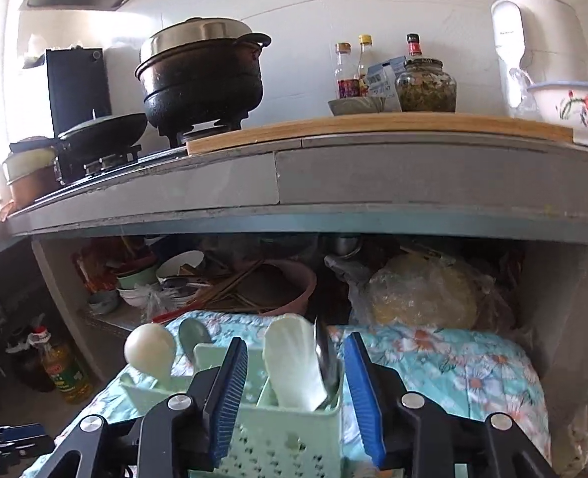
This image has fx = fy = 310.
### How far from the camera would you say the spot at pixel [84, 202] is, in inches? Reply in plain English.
The spot at pixel [84, 202] sits 18.7 inches from the camera.

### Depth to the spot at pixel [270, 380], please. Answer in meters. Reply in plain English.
The camera sees the spot at pixel [270, 380] at a depth of 0.228 meters.

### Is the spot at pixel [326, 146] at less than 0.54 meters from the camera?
yes

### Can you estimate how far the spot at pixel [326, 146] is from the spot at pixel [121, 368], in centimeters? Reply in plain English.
The actual distance between the spot at pixel [121, 368] and the spot at pixel [326, 146] is close to 121.6 centimeters.

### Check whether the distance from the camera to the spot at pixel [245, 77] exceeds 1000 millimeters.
no

